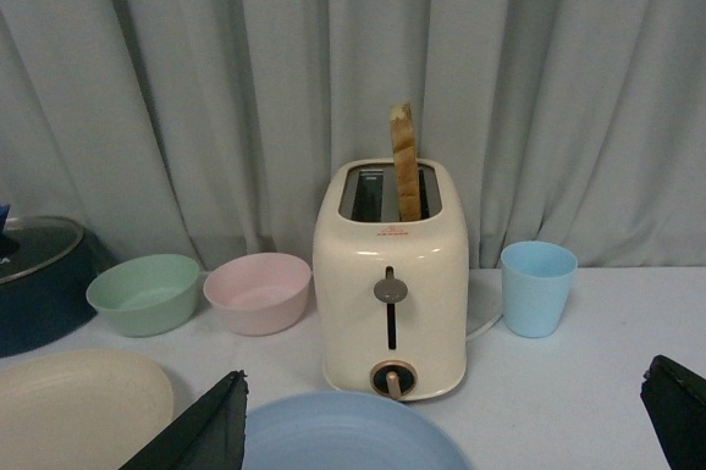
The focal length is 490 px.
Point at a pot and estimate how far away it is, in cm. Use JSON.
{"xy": [48, 258], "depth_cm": 50.0}
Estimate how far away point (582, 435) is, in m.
0.40
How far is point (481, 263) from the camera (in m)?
0.62
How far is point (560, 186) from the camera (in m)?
0.55
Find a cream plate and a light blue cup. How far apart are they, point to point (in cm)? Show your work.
Cream plate: at (77, 412), depth ≈ 43.4 cm
Light blue cup: at (541, 302), depth ≈ 47.9 cm
Offset in the image plane ≈ 44.2 cm
Depth offset = 47.9 - 43.4 = 4.5 cm
Straight-line distance = √(offset in the image plane² + depth offset²) = √(44.2² + 4.5²) = 44.4 cm
